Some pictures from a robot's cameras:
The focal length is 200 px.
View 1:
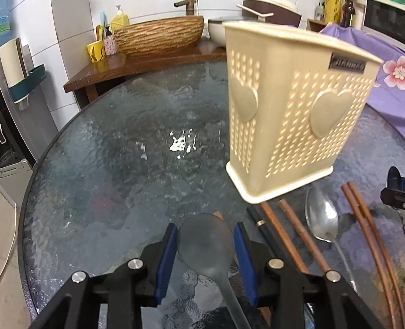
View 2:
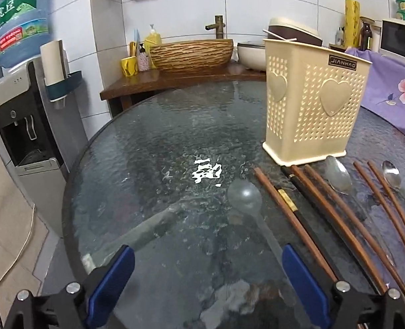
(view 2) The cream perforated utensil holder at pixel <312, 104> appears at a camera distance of 204 mm.
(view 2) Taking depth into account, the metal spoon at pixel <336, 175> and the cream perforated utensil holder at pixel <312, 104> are 90 mm apart.
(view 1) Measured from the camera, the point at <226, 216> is 183 mm away.
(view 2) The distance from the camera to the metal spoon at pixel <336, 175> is 208 mm.
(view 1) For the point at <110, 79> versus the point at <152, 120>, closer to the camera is the point at <152, 120>.
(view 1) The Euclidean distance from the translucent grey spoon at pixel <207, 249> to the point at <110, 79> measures 813 mm.
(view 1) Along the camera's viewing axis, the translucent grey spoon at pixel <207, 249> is 114 mm out.
